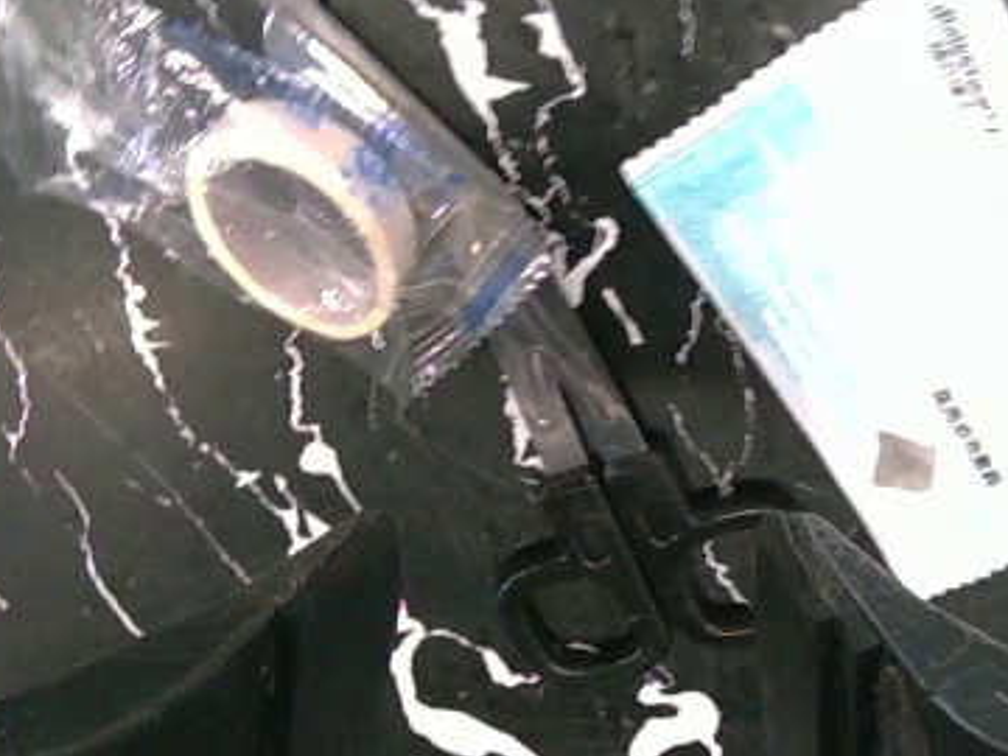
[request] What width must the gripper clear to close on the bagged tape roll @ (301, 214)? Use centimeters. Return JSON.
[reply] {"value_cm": 3.7}
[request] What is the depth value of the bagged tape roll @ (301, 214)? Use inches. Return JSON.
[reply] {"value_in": 6.4}
